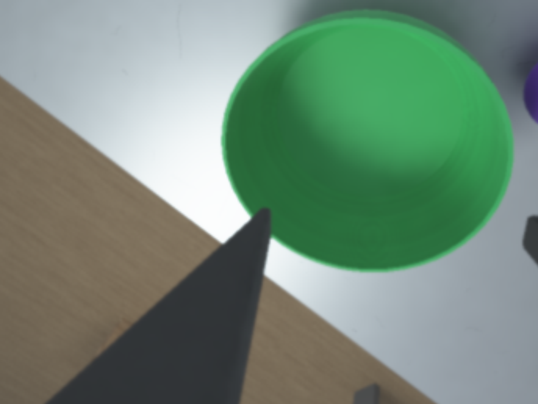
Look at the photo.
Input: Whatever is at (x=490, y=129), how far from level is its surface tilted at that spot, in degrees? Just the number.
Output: 76
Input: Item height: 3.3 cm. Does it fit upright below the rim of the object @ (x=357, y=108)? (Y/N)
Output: Y
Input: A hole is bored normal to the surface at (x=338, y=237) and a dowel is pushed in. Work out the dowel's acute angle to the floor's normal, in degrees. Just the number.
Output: 80
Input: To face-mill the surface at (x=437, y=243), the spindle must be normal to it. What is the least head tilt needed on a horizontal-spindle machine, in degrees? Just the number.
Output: 3
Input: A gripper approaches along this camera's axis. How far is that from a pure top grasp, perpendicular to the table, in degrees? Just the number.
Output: 39
